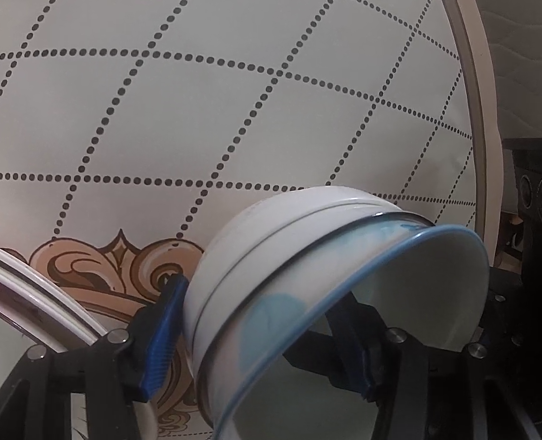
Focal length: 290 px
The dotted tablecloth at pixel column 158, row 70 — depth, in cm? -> 10.4cm
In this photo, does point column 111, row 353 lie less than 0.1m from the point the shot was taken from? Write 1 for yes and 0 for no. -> 1
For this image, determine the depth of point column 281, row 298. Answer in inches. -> 3.1in
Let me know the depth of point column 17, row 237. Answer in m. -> 0.103m
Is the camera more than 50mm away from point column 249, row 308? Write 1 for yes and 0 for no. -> 1
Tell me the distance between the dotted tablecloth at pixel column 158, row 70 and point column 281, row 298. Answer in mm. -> 102mm
